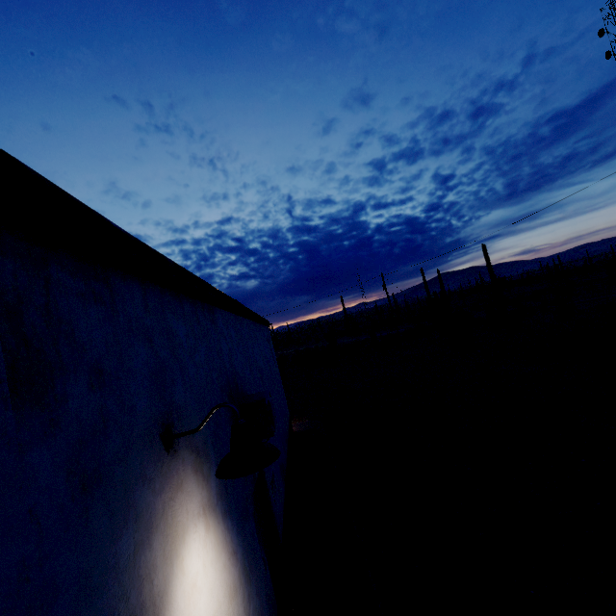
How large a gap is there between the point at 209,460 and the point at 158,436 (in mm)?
979

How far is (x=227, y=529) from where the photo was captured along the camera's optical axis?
2877mm

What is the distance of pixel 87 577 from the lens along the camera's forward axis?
4.04 feet

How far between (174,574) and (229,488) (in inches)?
55.2

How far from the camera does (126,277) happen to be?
214cm

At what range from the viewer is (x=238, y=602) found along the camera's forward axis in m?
2.71

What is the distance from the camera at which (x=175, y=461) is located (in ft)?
7.22

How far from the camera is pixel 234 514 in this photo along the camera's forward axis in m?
3.17

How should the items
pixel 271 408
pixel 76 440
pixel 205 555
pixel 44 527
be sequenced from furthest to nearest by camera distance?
pixel 271 408 > pixel 205 555 > pixel 76 440 > pixel 44 527

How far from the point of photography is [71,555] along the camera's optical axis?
1188mm

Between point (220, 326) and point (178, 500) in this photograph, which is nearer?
point (178, 500)

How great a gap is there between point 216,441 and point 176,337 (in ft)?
3.90

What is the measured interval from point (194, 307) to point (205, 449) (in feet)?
5.07

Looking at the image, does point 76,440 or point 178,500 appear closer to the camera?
point 76,440

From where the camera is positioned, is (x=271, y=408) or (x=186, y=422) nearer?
(x=186, y=422)

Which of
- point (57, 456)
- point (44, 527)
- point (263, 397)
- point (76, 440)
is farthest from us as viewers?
point (263, 397)

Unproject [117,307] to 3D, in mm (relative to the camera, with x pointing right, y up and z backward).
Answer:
(-1198, 3, -1940)

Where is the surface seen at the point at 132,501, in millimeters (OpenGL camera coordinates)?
(-925, -1021, -1621)

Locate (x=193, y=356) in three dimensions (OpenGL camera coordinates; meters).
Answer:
(-1.16, -0.49, -3.12)

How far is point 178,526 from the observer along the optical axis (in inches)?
79.7

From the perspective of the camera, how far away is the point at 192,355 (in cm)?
307

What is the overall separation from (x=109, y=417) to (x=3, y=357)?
63cm

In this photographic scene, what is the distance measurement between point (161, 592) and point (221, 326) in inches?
130
